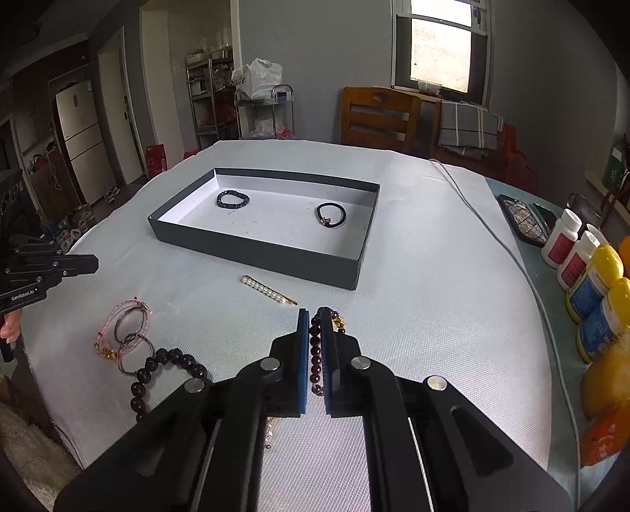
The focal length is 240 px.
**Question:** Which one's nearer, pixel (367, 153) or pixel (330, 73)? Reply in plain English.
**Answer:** Looks like pixel (367, 153).

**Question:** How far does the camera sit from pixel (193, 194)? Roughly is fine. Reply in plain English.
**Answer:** Close to 36 cm.

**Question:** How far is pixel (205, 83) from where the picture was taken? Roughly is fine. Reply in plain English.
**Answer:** Roughly 179 cm.

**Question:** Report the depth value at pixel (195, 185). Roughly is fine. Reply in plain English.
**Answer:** Somewhere near 36 cm.

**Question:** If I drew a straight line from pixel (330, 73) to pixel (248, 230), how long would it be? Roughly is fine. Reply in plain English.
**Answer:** approx 119 cm

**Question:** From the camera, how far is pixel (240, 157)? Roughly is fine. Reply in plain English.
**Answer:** The camera is 55 cm from pixel (240, 157).

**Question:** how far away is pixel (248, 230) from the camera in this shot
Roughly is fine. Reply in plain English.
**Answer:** The camera is 31 cm from pixel (248, 230).

